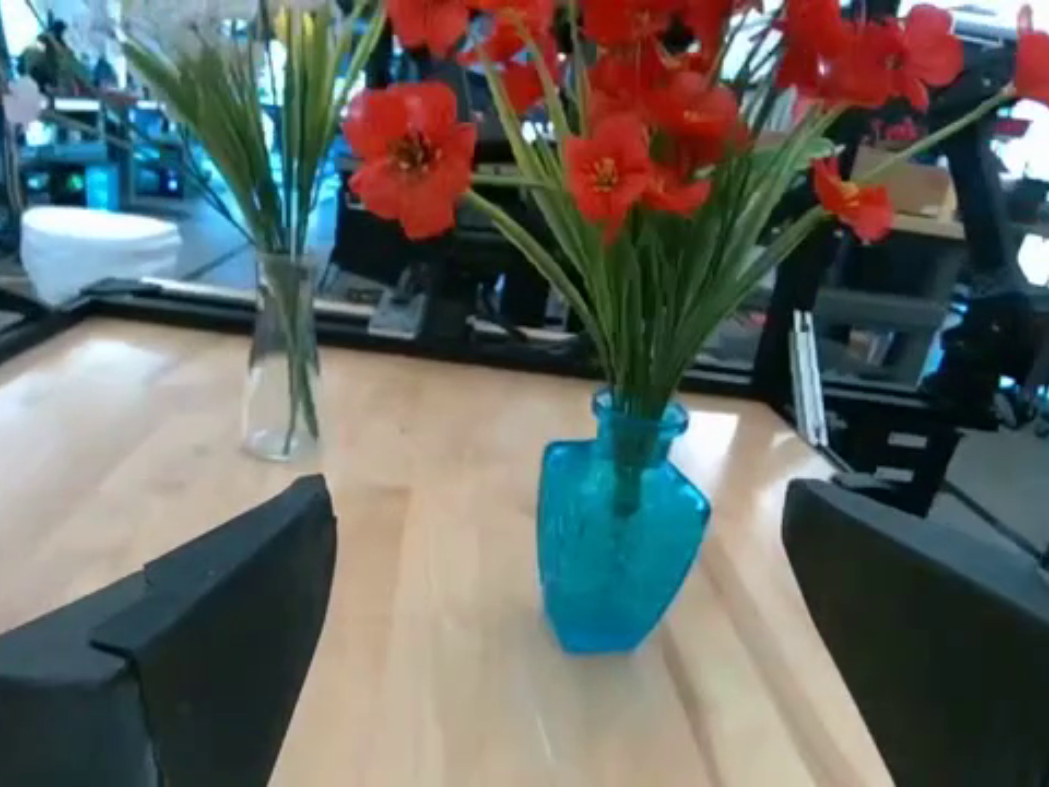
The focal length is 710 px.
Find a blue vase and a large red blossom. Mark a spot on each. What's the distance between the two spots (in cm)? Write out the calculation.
Blue vase: pixel (626, 512), depth ≈ 32.1 cm
Large red blossom: pixel (411, 141), depth ≈ 25.9 cm
Gap across the image ≈ 17.1 cm
Depth gap = 32.1 - 25.9 = 6.2 cm
Total distance = √(gap across the image² + depth gap²) = √(17.1² + 6.2²) = 18.2 cm
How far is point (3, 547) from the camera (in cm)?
36.8
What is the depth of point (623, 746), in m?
0.31
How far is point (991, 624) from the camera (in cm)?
6.9
